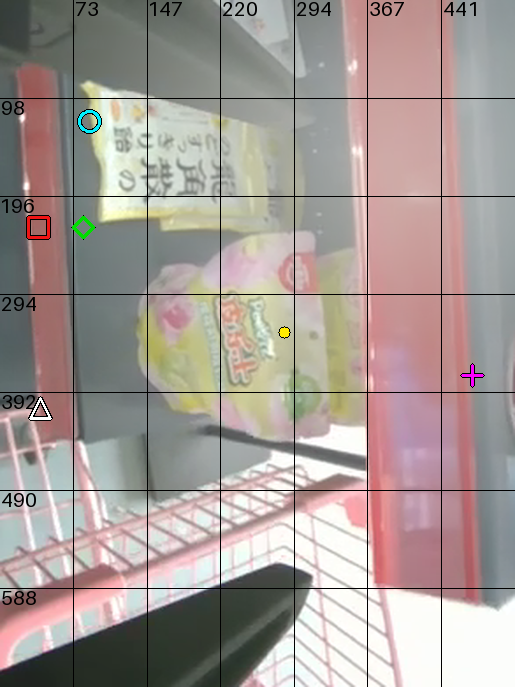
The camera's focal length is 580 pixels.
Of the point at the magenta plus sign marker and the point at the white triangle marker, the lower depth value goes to the point at the magenta plus sign marker.
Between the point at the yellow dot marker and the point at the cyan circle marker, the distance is 273 millimetres.
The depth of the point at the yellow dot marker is 474 millimetres.
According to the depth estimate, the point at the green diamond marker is 532 millimetres from the camera.
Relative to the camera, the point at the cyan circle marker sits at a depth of 529 millimetres.
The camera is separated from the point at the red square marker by 534 millimetres.
